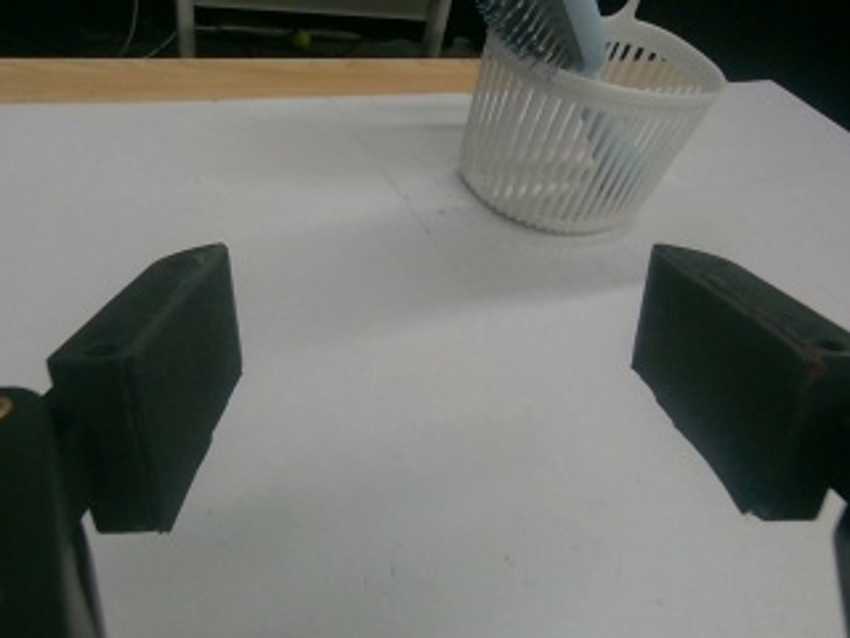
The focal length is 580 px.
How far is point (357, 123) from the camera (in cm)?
39.2
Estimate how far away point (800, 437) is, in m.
0.076
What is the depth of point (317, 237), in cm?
30.2
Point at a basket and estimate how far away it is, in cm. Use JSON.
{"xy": [575, 139], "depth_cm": 29.8}
